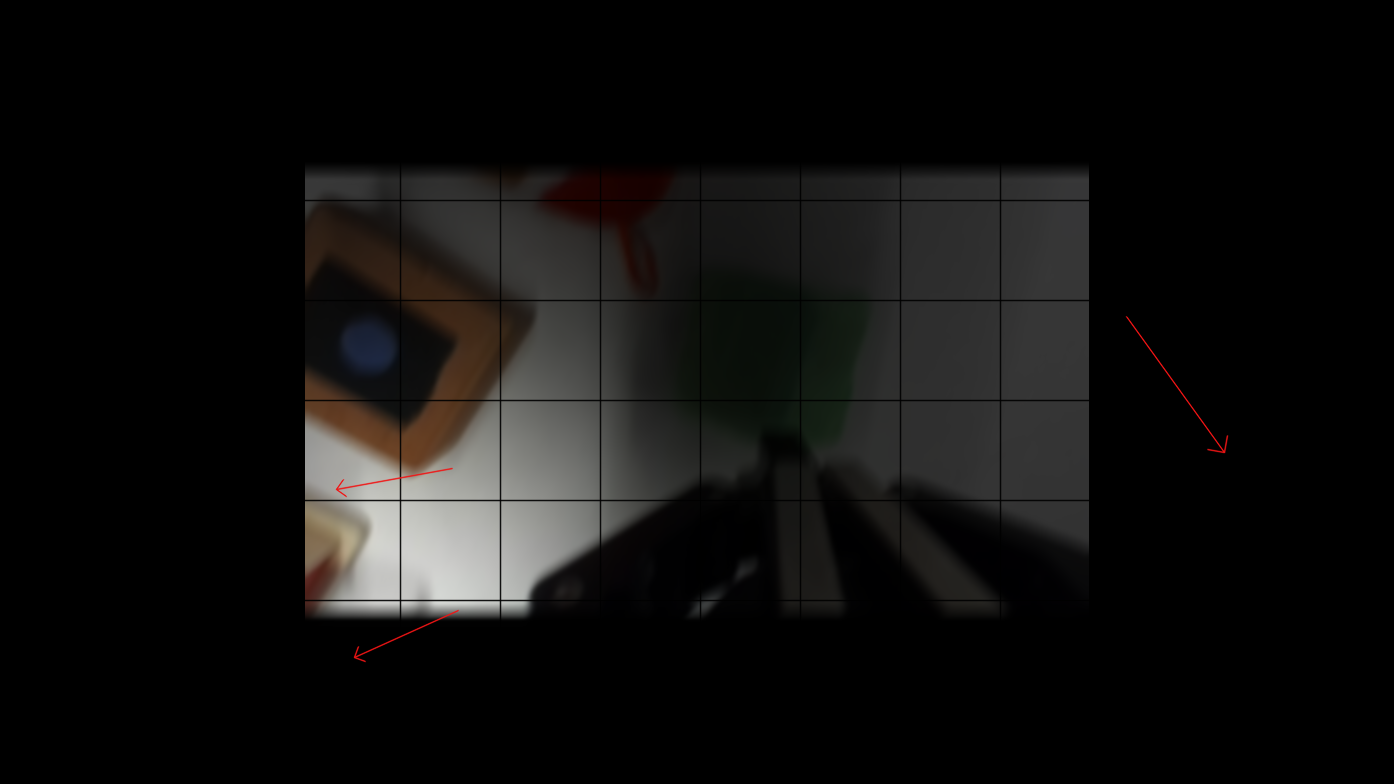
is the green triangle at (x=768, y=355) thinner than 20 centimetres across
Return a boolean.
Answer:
true
